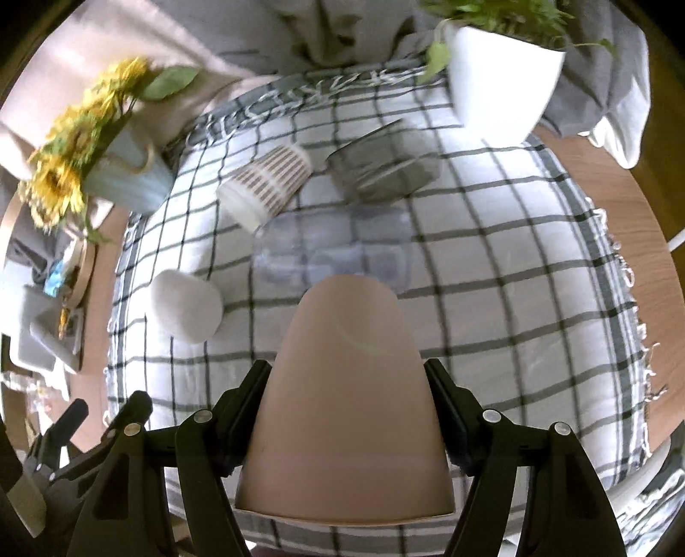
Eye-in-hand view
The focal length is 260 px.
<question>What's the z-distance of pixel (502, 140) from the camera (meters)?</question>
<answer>0.245</answer>
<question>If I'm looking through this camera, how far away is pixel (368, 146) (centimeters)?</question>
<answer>21.8</answer>
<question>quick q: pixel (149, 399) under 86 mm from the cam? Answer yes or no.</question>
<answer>No.</answer>
